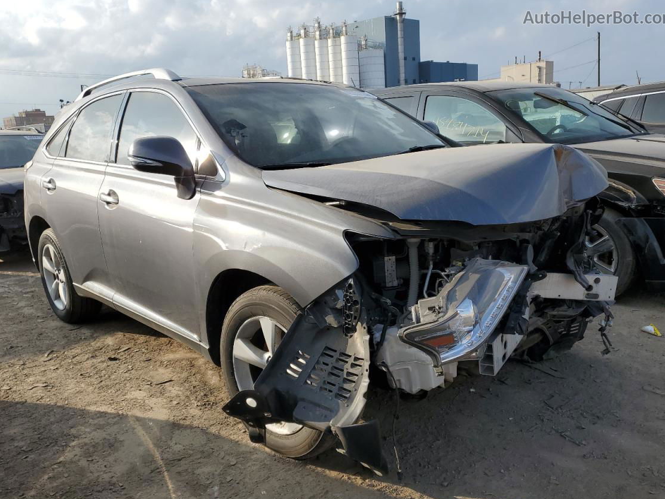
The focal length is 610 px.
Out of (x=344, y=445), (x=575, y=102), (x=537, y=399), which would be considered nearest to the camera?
(x=344, y=445)

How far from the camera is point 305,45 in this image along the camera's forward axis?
121 feet

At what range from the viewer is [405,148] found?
3.63 metres

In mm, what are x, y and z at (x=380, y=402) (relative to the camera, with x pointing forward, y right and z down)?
(3310, 258, 832)

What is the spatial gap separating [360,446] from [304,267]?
76 cm

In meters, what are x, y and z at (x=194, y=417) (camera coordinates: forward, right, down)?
(3.41, -0.77, 0.94)

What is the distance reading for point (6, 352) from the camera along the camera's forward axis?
4584mm

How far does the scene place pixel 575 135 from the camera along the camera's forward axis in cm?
569

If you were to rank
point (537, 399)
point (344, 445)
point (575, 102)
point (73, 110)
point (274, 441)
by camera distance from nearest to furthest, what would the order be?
point (344, 445) < point (274, 441) < point (537, 399) < point (73, 110) < point (575, 102)

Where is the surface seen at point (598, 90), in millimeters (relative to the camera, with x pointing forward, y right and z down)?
(24217, 10516, -6289)

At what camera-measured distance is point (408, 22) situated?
130 feet

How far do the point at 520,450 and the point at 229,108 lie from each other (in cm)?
235

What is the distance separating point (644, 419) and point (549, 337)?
2.11ft

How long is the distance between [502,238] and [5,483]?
2567 mm

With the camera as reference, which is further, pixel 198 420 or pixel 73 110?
pixel 73 110

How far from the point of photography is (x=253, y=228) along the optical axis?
285 centimetres

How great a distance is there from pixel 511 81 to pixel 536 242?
411 cm

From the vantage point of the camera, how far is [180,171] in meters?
3.16

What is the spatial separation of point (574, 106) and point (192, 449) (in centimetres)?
503

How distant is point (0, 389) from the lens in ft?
12.9

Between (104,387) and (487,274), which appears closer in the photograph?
(487,274)

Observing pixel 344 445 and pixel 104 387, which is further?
pixel 104 387

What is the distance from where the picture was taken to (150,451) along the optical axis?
308 centimetres
